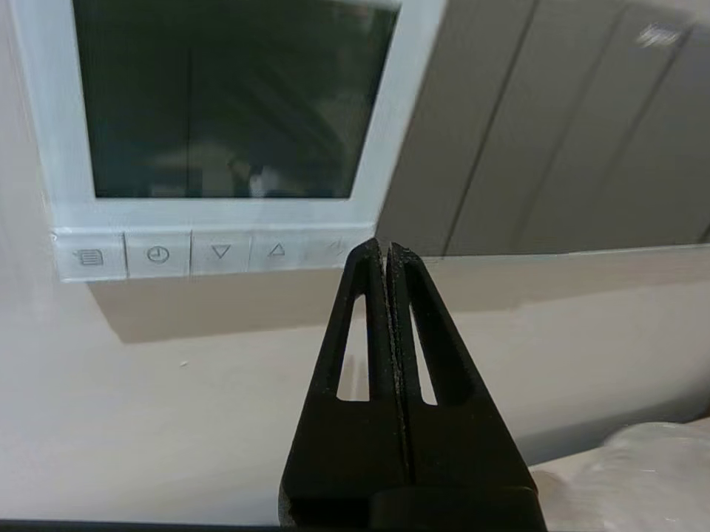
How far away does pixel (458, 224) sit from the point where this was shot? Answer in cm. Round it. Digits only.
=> 17
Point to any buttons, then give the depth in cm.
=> (182, 253), 13 centimetres
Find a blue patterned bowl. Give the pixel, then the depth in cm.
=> not in this picture
